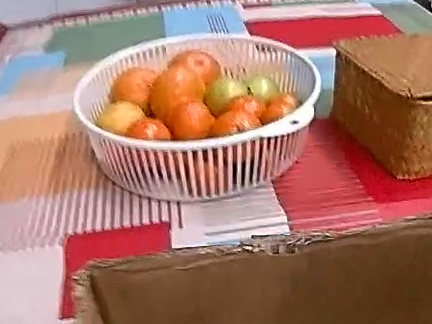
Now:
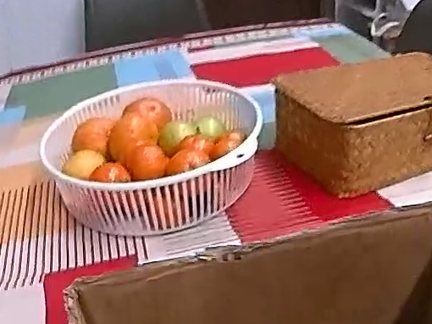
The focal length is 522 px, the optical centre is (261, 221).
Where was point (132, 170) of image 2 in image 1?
[173, 128]
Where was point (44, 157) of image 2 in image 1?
[77, 107]
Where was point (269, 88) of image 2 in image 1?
[330, 52]
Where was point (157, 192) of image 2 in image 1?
[199, 155]
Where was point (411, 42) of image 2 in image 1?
out of view
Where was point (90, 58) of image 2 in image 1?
[138, 7]
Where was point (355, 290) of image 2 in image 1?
[420, 296]
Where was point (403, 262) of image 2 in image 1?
out of view
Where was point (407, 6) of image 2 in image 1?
out of view
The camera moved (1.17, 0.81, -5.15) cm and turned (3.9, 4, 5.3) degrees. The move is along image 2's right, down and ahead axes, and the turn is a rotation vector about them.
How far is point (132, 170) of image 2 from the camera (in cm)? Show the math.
Match in image 1: (173, 128)
Lens distortion: small
With the camera's turn undone = (173, 128) rotated by (-3.9, -4, -5.3) degrees = (129, 173)
Shift in x = 129 - 132 = -3 px, too small to triangulate
Depth by eye ~ 51.7 cm
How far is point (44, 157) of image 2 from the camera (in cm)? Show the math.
Match in image 1: (77, 107)
Lens distortion: too large to triangulate
Depth by eye ~ 52.9 cm
